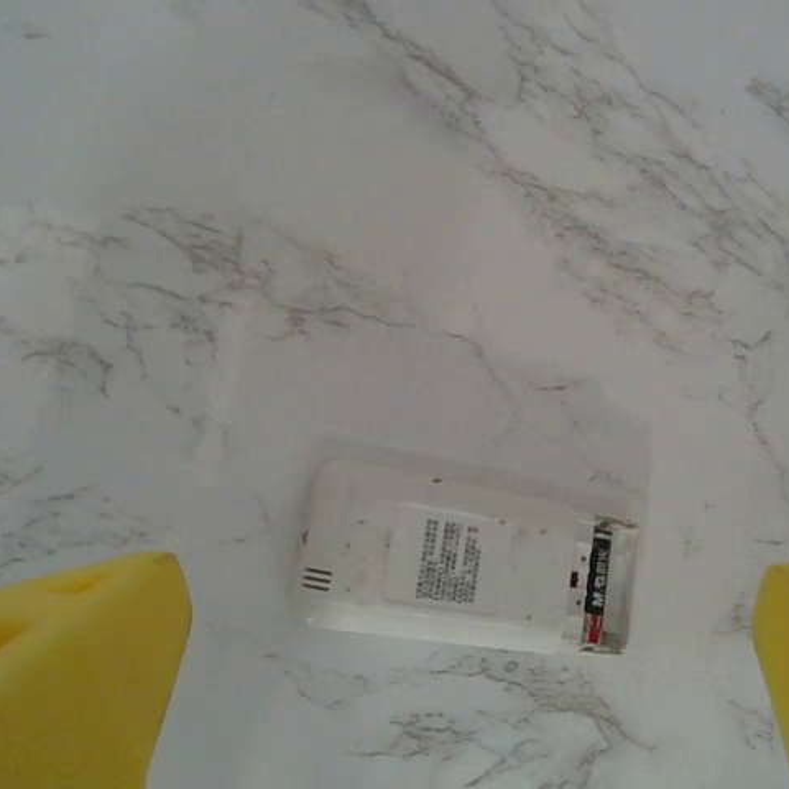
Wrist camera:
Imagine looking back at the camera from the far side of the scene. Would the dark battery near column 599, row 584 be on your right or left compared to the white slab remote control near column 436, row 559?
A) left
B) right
A

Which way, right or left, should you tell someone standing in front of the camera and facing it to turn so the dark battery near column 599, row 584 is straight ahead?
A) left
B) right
A

